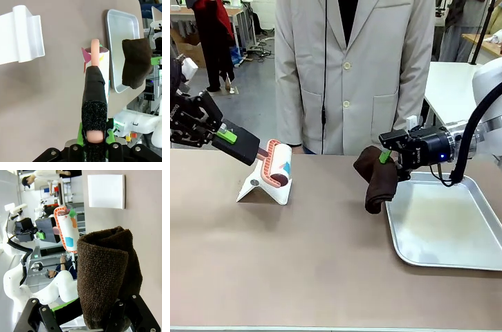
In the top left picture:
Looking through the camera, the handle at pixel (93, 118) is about 0.101 m away.
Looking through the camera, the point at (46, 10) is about 0.358 m away.
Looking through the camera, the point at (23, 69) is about 0.335 m away.
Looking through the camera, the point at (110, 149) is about 0.095 m away.
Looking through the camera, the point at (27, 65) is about 0.342 m away.
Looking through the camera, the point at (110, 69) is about 0.586 m away.
